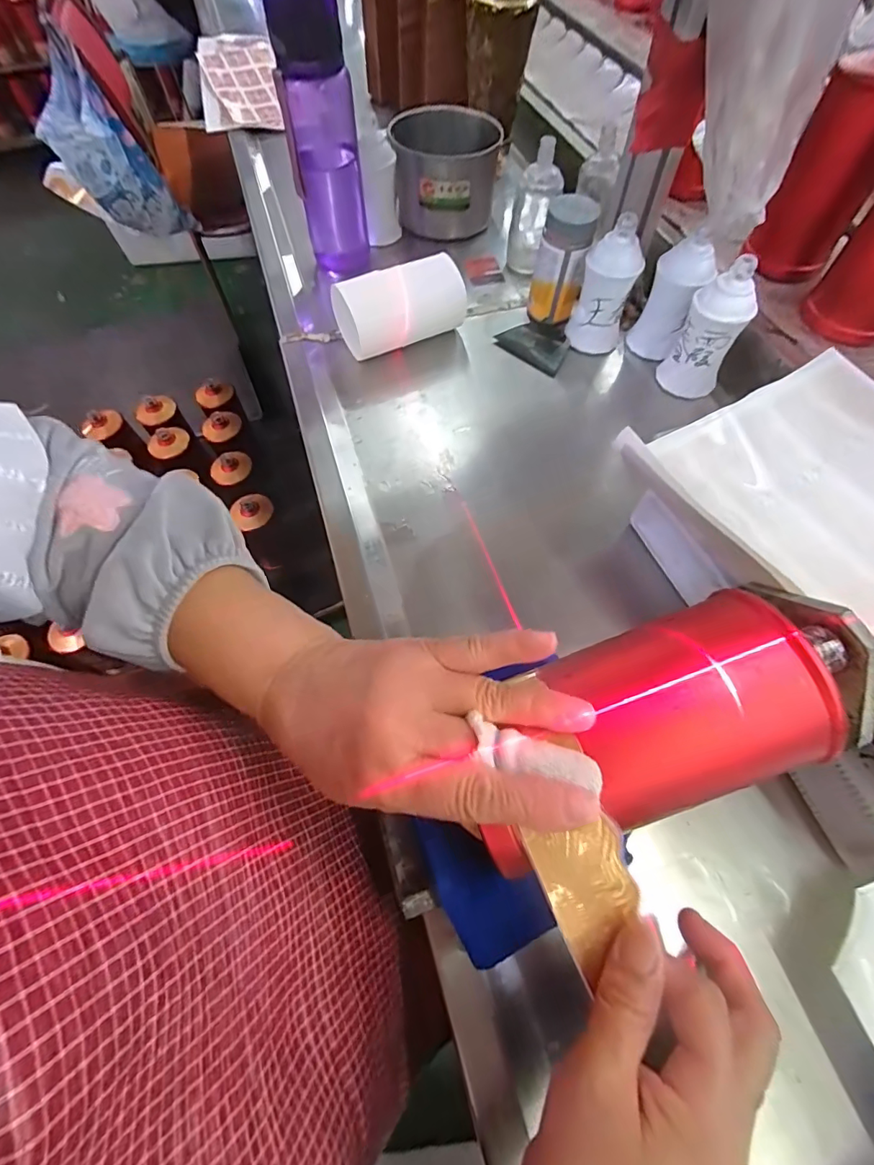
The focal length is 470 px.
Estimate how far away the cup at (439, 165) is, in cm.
61.3
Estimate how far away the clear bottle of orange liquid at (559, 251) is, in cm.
50.6
